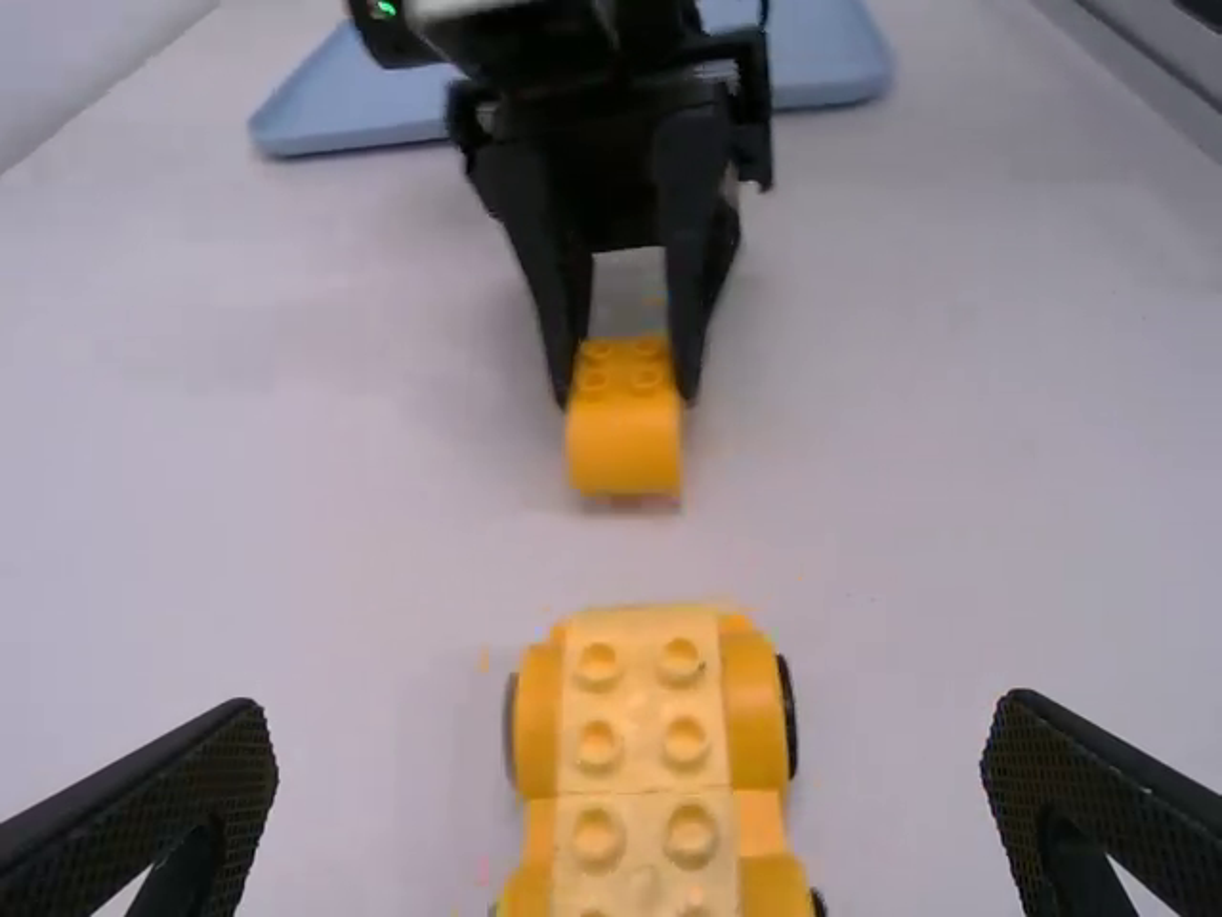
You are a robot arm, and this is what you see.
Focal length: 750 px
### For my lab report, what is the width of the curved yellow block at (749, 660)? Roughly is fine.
1 centimeter

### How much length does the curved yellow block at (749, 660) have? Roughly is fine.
3 centimeters

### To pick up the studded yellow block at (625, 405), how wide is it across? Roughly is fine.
3 centimeters

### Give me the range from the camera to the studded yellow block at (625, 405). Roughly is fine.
22 centimeters

